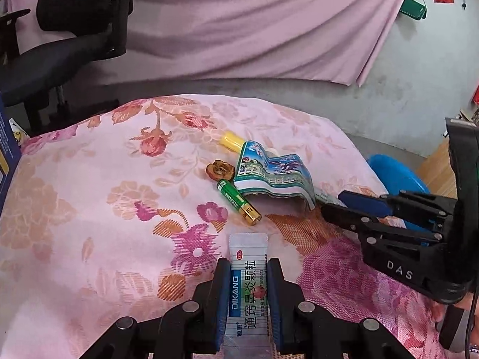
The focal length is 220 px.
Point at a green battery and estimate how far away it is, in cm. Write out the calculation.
Pixel: (226, 188)
Endpoints: (218, 181), (257, 222)
Span in pixels = √((257 − 218)² + (222 − 181)²) = 57 px
Actual span ≈ 4.3 cm
Depth = focal length × actual span / span in pixels = 220 × 4.3 / 57 = 16.6 cm
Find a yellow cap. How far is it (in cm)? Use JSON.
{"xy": [230, 140], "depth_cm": 21.4}
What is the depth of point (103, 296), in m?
0.090
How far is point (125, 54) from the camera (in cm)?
62.1
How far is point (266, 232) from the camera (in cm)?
14.9
